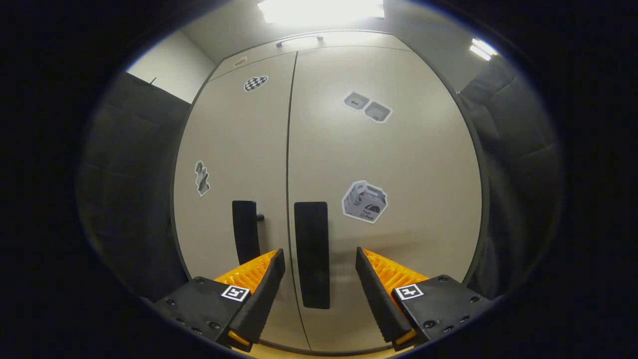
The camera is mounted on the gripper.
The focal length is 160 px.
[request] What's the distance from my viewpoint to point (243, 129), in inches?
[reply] 8.0
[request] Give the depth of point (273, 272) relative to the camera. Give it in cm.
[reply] 11.0
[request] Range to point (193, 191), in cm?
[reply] 20.4
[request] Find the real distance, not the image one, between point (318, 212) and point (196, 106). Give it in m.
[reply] 0.371
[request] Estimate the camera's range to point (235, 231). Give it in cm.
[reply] 14.2
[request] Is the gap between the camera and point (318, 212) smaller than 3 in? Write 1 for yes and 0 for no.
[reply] 0
